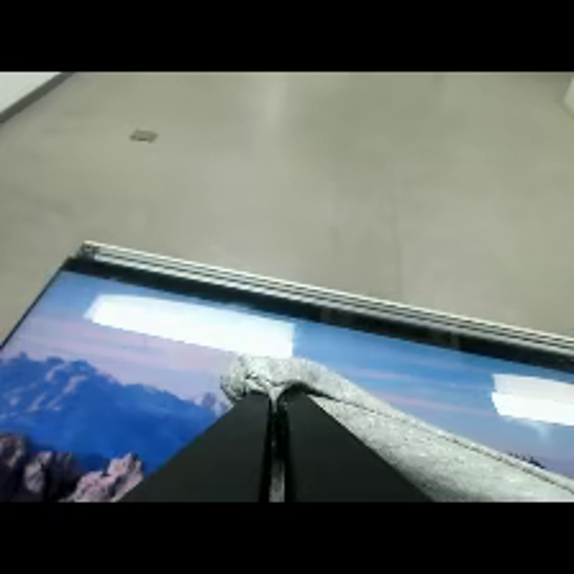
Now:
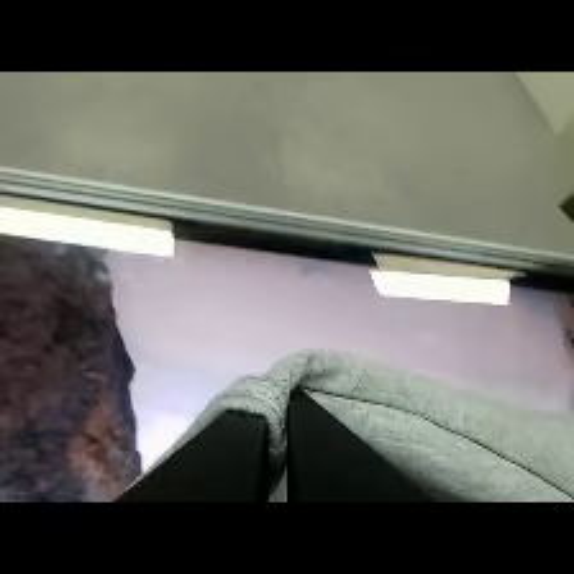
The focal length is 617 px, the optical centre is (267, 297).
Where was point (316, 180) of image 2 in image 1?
[432, 275]
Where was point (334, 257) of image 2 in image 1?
[445, 342]
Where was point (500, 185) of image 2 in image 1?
out of view
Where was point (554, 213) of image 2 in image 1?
out of view
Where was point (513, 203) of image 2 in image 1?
out of view
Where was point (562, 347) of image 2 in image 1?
out of view
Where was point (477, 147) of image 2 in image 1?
out of view
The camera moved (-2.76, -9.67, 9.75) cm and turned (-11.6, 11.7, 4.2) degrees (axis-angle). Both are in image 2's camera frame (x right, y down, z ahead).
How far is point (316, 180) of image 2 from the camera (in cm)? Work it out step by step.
Match in image 1: (432, 275)
Lens distortion: small
With the camera's turn undone = (432, 275) rotated by (11.6, -11.7, -4.2) degrees = (298, 142)
Parallax in y = 142 - 180 = -38 px
Pixels from centre = 142 - 297 = -155 px
Depth = (focal length × move down - pixels from centre × move ahead) / parallax = (617 × (-9.67) - (-155) × 9.75) / (-38) = (-5966.39 - (-1511.25)) / (-38) = -4455.14 / (-38) = 117.2 cm
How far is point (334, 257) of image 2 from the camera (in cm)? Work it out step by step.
Match in image 1: (445, 342)
Lens distortion: small
With the camera's turn undone = (445, 342) rotated by (11.6, -11.7, -4.2) degrees = (313, 209)
Parallax in y = 209 - 257 = -48 px
Pixels from centre = 209 - 297 = -88 px
Depth = (focal length × move down - pixels from centre × move ahead) / parallax = (617 × (-9.67) - (-88) × 9.75) / (-48) = (-5966.39 - (-858)) / (-48) = -5108.39 / (-48) = 106.4 cm
